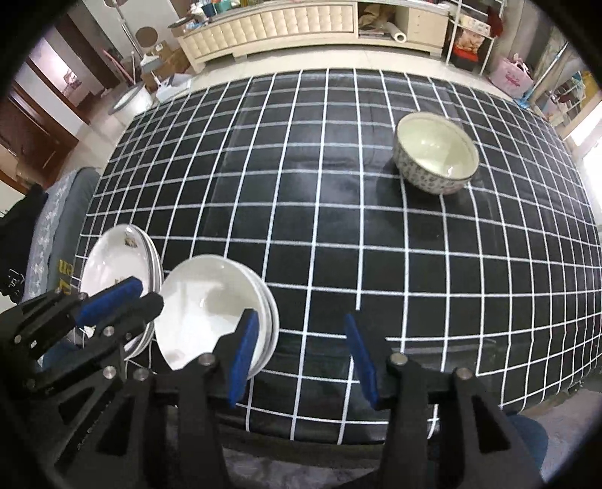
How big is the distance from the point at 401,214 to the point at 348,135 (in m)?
0.133

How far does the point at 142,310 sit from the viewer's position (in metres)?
0.119

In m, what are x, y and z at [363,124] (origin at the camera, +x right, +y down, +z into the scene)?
(0.088, -0.187, 0.283)

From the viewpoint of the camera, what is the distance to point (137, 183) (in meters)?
0.325

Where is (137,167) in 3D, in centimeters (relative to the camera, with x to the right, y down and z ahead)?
(-32.0, -17.2, 33.9)

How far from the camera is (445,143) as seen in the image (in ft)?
0.745

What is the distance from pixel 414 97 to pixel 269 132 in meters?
0.254

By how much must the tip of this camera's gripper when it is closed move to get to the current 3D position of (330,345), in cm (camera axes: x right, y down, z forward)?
(2.8, 5.3, 8.7)

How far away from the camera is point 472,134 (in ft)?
0.838

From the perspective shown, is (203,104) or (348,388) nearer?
(348,388)

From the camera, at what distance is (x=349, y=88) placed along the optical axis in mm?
309

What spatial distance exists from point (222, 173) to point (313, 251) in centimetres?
17.1

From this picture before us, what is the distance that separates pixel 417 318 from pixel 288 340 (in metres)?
0.136

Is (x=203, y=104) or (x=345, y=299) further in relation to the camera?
(x=203, y=104)

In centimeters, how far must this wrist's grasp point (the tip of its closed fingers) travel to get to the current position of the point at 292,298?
10.6

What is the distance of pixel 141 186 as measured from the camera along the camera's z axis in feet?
1.051

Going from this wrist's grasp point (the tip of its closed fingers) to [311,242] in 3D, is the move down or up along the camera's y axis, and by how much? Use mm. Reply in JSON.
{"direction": "up", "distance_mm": 51}

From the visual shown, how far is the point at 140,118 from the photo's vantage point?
0.398m

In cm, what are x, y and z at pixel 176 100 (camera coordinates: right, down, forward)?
(-29.2, -36.1, 38.5)

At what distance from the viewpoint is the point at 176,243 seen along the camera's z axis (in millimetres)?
275

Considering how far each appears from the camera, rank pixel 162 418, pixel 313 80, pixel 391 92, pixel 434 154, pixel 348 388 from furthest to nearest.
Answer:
pixel 313 80 > pixel 391 92 > pixel 434 154 > pixel 348 388 > pixel 162 418

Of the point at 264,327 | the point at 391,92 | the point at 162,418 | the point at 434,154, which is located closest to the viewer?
the point at 162,418

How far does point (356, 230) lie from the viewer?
0.799 ft

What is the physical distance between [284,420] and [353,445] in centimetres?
8.1

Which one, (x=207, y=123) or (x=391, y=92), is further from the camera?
(x=207, y=123)

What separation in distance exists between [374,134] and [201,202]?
0.835 feet

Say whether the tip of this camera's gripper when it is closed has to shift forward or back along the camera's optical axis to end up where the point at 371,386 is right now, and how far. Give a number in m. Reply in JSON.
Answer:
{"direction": "back", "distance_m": 0.060}
